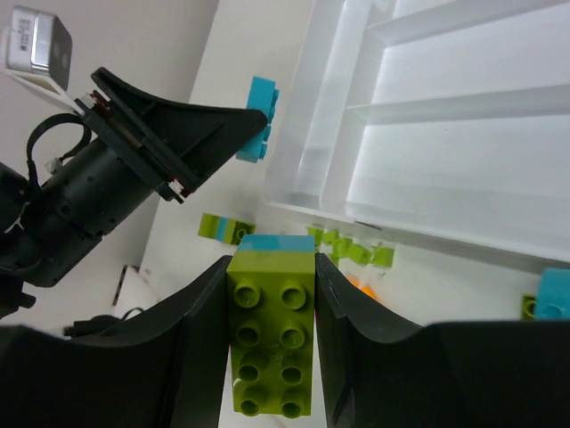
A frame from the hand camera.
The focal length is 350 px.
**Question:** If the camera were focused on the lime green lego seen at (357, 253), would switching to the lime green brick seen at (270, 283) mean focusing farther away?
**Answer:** no

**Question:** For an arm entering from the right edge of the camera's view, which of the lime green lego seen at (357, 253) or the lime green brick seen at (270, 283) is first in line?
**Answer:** the lime green lego

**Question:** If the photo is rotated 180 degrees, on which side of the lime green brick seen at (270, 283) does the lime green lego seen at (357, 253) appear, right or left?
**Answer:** left

